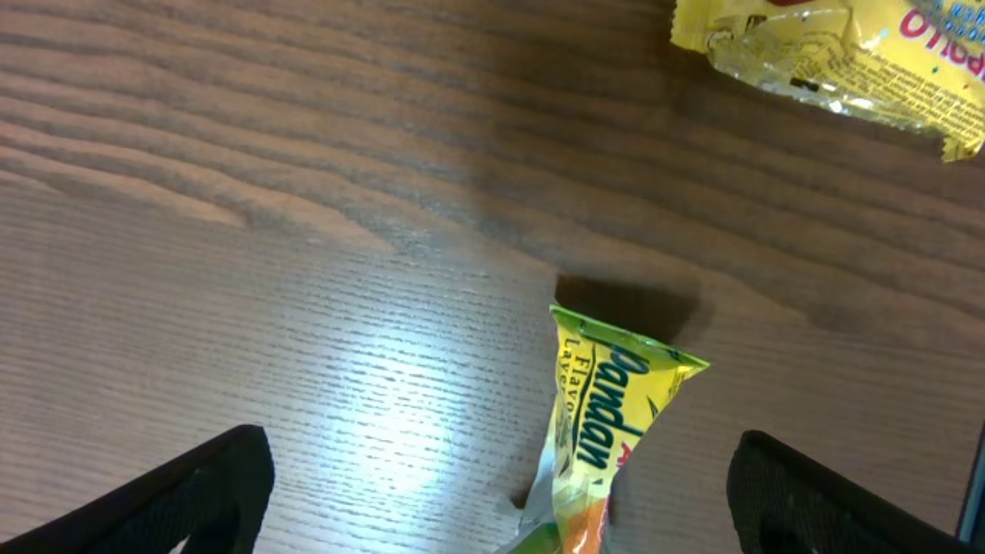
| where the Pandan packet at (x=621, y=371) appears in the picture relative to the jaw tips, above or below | above |
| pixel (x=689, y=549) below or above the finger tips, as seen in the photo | below |
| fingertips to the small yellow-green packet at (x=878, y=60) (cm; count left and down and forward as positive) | -11.7, -6.5, 9.4 |
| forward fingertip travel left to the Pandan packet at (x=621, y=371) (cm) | 6.7 |
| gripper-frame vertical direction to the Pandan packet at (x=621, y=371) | down |
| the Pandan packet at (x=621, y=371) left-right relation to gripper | right |
